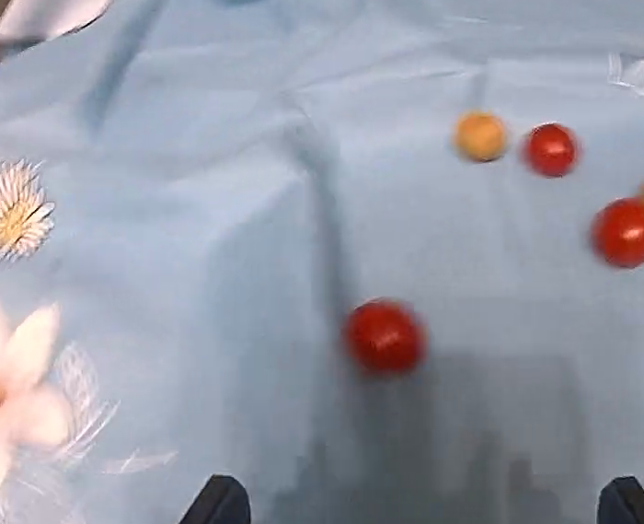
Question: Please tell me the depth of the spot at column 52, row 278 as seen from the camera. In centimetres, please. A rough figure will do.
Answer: 26 centimetres

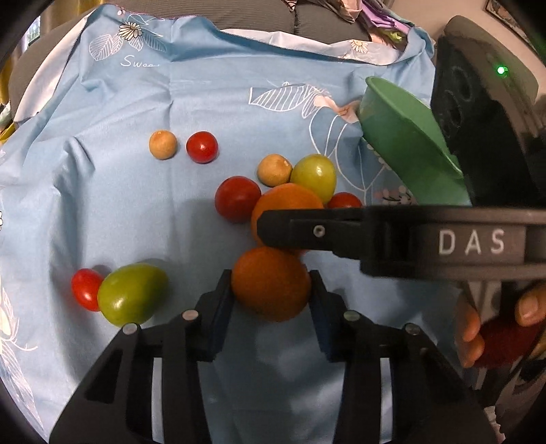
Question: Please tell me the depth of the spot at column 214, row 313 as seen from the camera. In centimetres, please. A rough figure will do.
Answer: 8 centimetres

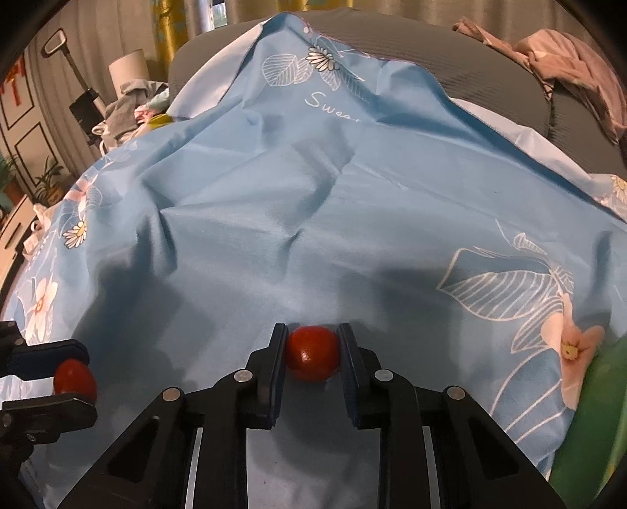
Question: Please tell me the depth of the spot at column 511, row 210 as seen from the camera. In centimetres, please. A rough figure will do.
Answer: 18 centimetres

